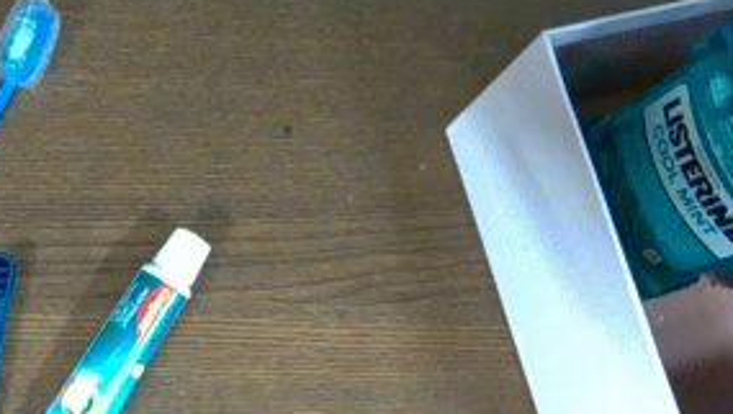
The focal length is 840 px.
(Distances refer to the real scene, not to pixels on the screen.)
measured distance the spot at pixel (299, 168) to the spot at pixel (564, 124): 11 centimetres
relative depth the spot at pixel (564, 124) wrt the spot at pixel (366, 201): -7 centimetres
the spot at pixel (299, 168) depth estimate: 36 centimetres
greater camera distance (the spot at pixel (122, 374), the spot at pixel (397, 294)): the spot at pixel (397, 294)
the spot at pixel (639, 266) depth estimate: 32 centimetres
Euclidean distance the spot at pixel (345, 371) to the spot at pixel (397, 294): 4 centimetres
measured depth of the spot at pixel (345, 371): 34 centimetres
